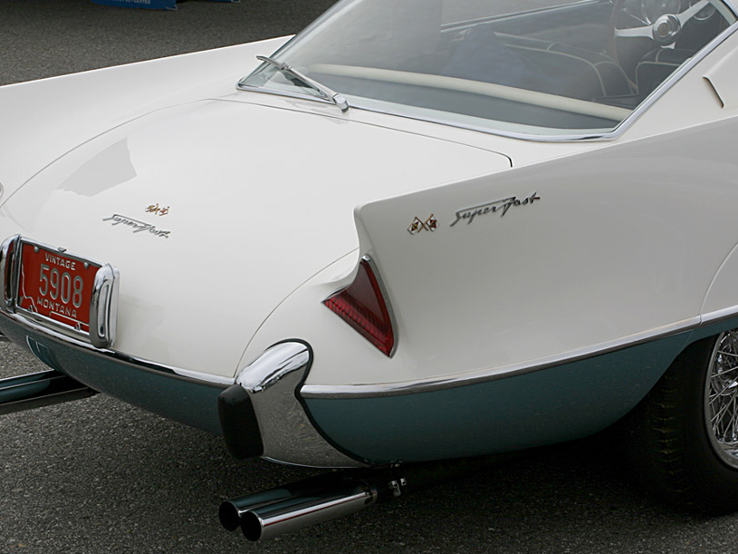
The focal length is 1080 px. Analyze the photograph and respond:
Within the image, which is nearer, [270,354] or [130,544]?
[270,354]

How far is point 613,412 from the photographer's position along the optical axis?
2.52m

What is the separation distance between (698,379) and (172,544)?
1.37 metres

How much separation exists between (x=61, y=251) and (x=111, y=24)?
837 centimetres

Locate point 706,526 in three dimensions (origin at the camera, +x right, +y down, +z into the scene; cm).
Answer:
(88, 65, 282)

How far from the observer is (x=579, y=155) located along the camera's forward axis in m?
2.29

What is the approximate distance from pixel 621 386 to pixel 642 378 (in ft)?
0.20

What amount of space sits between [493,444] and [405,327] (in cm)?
41

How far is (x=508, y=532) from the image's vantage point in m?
2.78

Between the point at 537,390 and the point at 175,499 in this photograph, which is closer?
the point at 537,390

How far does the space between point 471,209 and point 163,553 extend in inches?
48.0

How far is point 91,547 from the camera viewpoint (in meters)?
2.71

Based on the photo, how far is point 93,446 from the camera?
127 inches

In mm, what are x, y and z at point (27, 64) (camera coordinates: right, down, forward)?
(-2766, -1718, 8682)

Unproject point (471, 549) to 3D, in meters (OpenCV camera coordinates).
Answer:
(0.26, 0.68, 2.71)

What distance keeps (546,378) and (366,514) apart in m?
0.82

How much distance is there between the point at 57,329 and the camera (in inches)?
98.3

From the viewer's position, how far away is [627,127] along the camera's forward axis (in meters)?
2.55

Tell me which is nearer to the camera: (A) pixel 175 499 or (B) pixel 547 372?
(B) pixel 547 372

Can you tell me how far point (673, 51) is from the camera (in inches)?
111

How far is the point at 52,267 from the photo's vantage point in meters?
2.51
